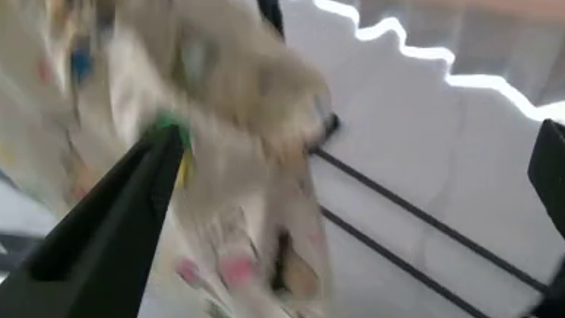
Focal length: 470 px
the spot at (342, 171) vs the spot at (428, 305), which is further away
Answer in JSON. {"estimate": "spot at (342, 171)"}
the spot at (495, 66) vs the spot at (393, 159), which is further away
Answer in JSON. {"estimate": "spot at (393, 159)"}
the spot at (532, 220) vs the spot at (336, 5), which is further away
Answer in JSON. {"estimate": "spot at (336, 5)"}
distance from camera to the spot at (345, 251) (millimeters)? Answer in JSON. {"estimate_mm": 1170}
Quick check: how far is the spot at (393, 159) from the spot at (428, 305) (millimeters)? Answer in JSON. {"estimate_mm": 411}
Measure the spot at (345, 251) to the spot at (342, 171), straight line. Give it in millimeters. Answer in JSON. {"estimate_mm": 238}
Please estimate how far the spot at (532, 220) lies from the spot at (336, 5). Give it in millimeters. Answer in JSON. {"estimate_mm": 820}
